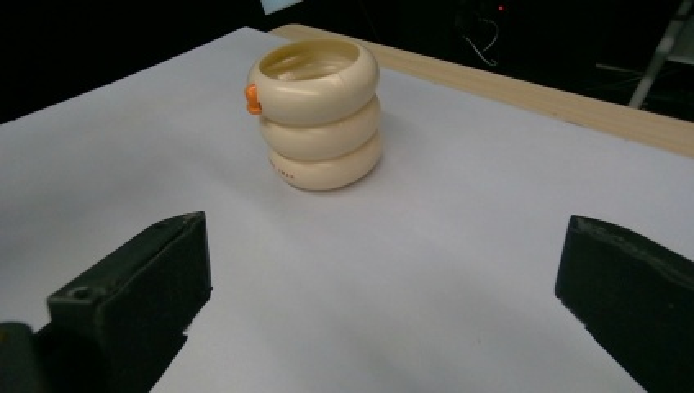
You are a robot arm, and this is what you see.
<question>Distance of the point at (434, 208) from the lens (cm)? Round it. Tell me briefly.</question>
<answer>28 cm, roughly.</answer>
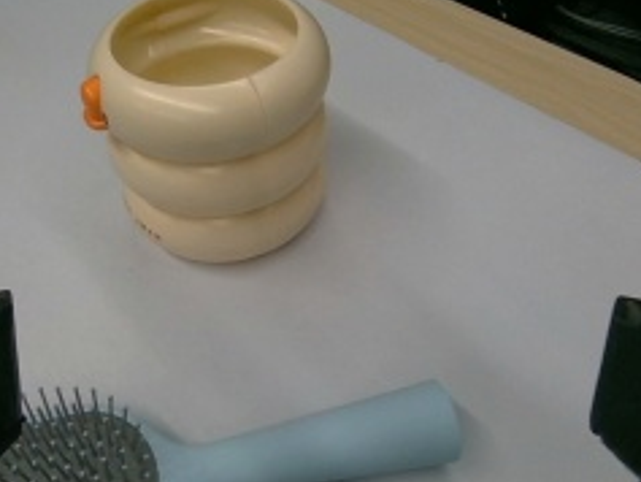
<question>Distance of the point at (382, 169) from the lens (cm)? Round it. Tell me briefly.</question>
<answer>33 cm, roughly.</answer>
